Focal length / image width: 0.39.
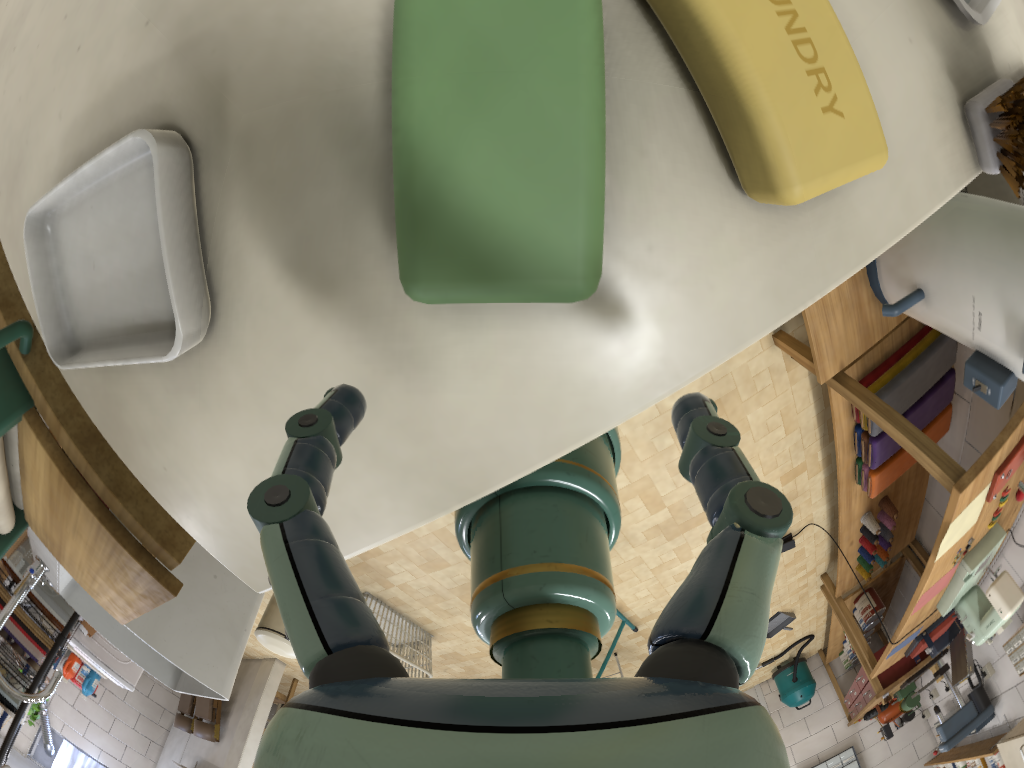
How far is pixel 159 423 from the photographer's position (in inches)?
5.67

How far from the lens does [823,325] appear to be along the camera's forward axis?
771 millimetres

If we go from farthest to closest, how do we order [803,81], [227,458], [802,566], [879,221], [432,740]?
[802,566] > [227,458] > [879,221] > [803,81] > [432,740]

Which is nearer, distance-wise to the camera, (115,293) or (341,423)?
(341,423)

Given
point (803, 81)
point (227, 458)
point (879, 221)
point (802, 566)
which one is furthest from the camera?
point (802, 566)

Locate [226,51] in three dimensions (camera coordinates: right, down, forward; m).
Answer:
(-0.099, -0.116, 0.078)

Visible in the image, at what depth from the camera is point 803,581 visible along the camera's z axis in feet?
5.537

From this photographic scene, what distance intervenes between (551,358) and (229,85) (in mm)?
151

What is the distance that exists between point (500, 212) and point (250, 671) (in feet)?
12.409

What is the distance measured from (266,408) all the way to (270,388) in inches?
0.40

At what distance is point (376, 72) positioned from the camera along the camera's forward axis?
0.088m

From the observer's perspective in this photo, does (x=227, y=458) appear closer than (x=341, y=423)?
No

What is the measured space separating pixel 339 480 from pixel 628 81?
179 mm

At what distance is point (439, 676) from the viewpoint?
6.733ft

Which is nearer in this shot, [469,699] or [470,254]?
[469,699]

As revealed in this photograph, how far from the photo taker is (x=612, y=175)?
10.3 centimetres

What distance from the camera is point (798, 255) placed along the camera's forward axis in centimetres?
11.1

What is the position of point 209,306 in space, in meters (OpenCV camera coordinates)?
(-0.112, -0.029, 0.116)

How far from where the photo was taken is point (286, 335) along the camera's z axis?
125mm

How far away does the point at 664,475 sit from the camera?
4.218 ft

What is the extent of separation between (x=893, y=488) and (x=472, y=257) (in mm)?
2028

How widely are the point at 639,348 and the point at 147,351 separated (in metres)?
0.186

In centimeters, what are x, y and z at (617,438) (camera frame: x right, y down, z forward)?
(17.3, 8.9, 63.3)
